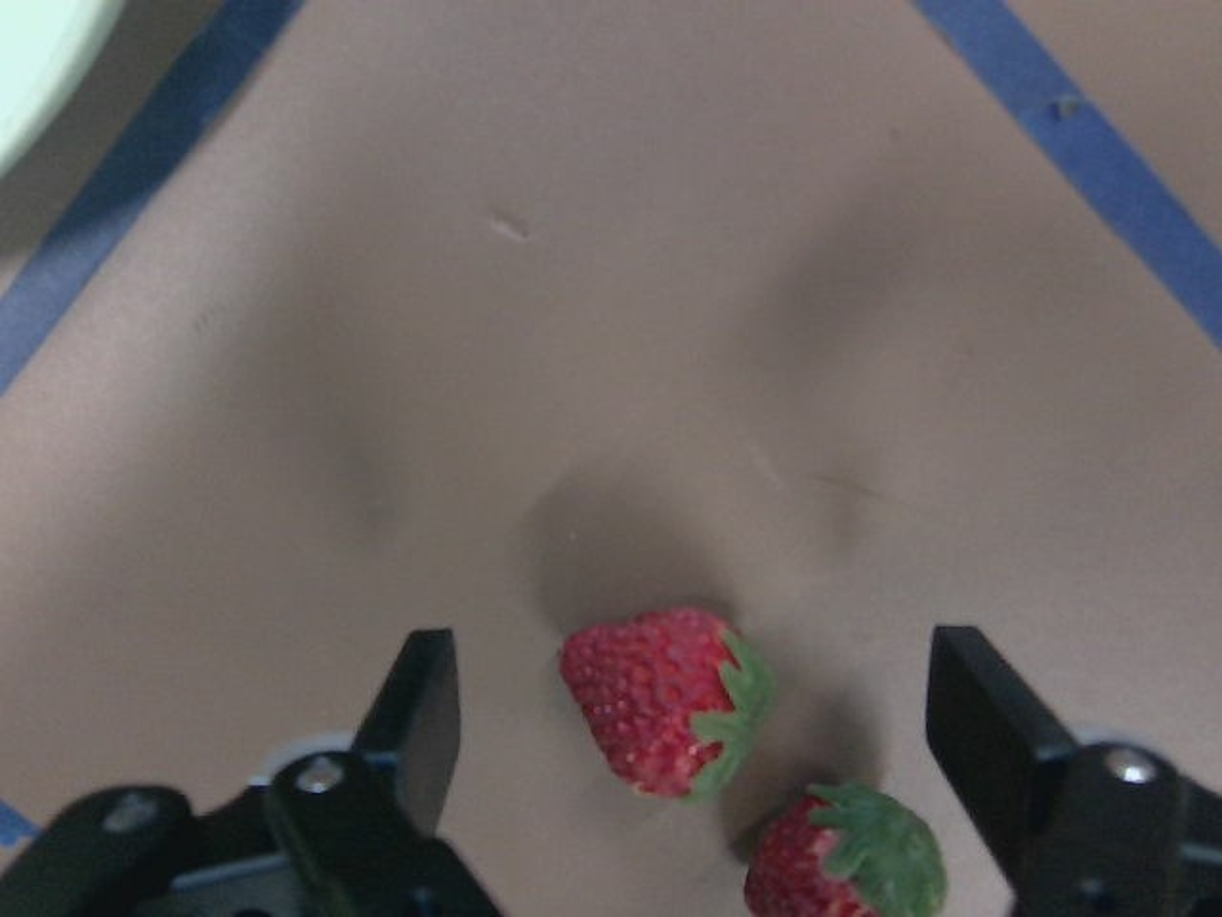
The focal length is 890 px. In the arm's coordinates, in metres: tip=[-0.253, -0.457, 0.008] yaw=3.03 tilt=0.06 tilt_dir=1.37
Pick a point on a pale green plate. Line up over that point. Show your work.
Pale green plate: pixel (52, 39)
Where the gripper would land: (690, 671)
Offset right in the picture ≈ -0.085 m
Offset up in the picture ≈ 0.103 m
Picture right, in the arm's axes = (cos(yaw), sin(yaw)) = (cos(3.03), sin(3.03)) = (-0.994, 0.111)
Picture up, in the arm's axes = (-sin(yaw), cos(yaw)) = (-0.111, -0.994)
Move = offset right · picture right + offset up · picture up = -0.085 · (-0.994, 0.111) + 0.103 · (-0.111, -0.994) = (0.073, -0.112) m
Target = tip + move = (-0.253, -0.457) + (0.073, -0.112) = (-0.180, -0.569) m
Distance to move = √(0.073² + (-0.112)²) = 0.134 m
Already lined up (within 0.02 m)? 0.134 ≥ 0.02, so no
